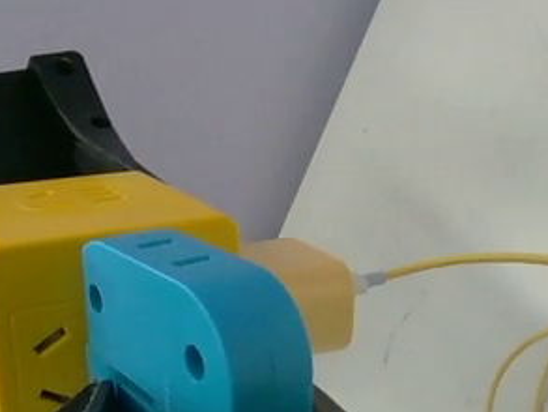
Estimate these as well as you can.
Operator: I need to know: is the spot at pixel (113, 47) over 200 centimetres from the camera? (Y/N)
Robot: N
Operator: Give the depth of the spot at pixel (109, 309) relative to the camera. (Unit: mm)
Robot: Roughly 135 millimetres from the viewpoint.
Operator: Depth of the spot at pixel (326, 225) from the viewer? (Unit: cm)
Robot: It's about 66.9 centimetres away.
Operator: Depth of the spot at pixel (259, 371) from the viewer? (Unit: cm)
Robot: The spot at pixel (259, 371) sits about 10.7 centimetres away.
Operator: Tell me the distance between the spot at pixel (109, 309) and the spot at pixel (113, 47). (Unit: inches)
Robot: It comes to 23.0 inches.
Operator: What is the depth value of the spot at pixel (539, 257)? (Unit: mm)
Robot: Its depth is about 412 millimetres.
